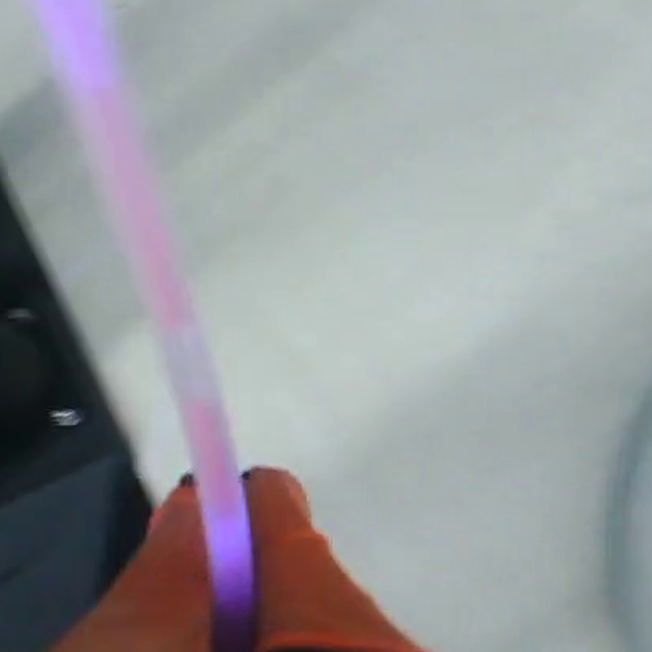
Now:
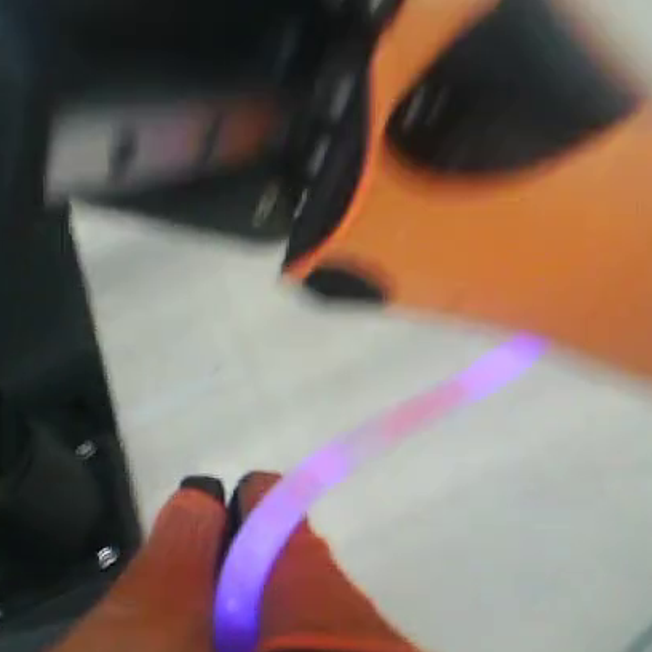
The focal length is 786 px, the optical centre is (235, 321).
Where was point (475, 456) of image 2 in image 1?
[449, 229]
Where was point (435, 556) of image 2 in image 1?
[416, 346]
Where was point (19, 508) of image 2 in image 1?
out of view
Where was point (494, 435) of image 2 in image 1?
[468, 201]
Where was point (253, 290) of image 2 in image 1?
[181, 100]
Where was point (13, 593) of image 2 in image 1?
out of view
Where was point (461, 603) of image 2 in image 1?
[450, 389]
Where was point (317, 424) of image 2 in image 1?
[271, 232]
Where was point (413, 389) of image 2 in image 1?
[371, 170]
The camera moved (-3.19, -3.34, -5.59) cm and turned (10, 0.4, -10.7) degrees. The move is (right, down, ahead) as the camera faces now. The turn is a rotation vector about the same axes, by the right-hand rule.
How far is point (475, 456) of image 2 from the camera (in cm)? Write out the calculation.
Match in image 1: (449, 229)
Lens distortion: small
With the camera's turn undone = (449, 229) rotated by (-10, -0.4, 10.7) degrees = (444, 407)
Shift in y = 407 - 456 = -49 px
Pixels from centre = 407 - 321 = 86 px
Depth = (focal length · move down - pixels from centre · move ahead) / shift = (786 · (-3.34) - 86 · (-5.59)) / (-49) = (-2625.24 - (-480.74)) / (-49) = -2144.5 / (-49) = 43.8 cm
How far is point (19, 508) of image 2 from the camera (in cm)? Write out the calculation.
Match in image 1: out of view, so can't triangulate
Depth ≈ 40.0 cm
